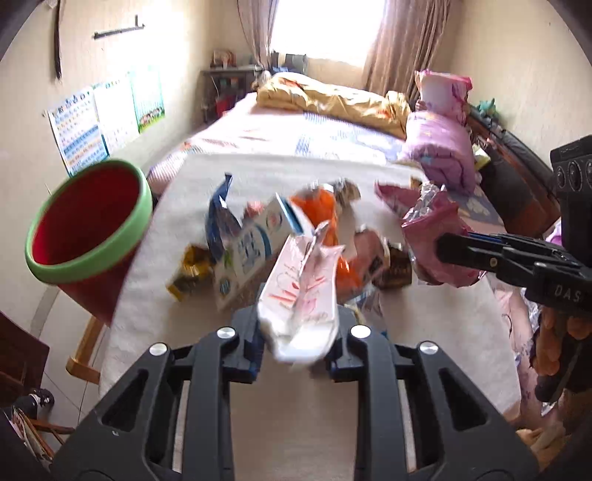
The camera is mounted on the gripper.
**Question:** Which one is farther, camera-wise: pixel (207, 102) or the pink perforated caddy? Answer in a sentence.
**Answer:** I don't see the pink perforated caddy anywhere in the frame.

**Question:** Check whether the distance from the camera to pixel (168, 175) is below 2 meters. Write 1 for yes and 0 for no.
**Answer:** 1

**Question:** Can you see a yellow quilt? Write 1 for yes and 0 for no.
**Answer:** 1

